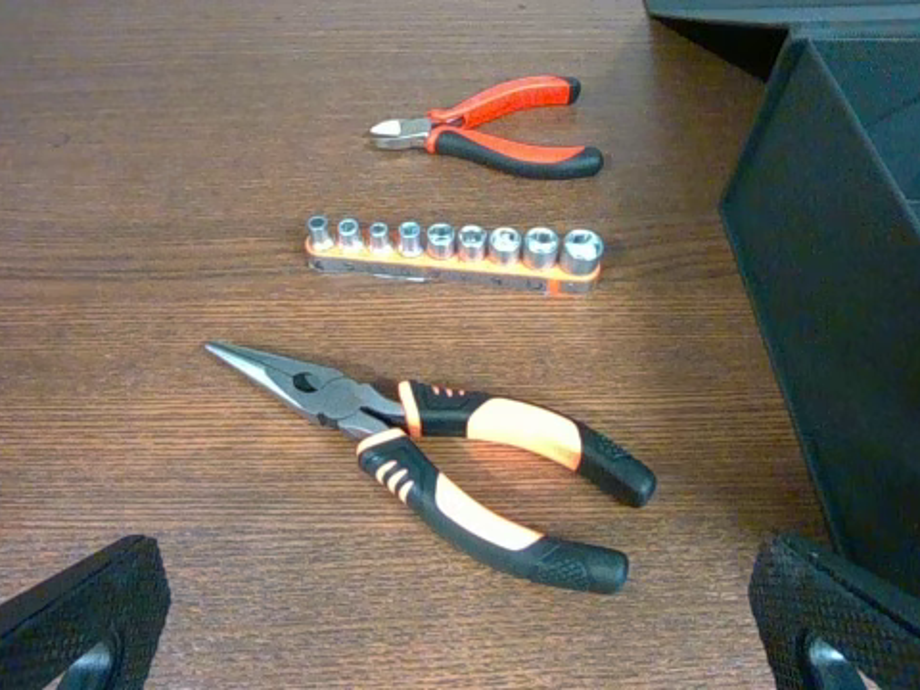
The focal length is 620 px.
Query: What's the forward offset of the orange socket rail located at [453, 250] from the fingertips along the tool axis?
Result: roughly 7 inches
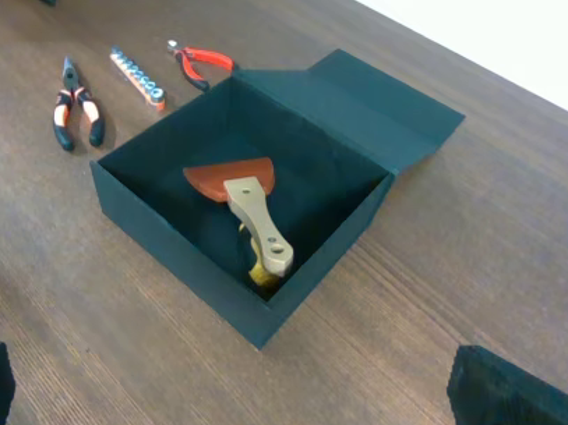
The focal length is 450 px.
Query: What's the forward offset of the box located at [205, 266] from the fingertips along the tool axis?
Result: roughly 9 inches
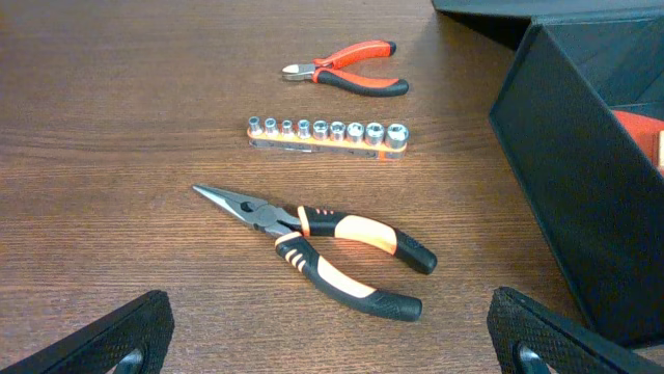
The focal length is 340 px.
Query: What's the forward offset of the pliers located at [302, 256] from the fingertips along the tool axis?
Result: roughly 4 inches
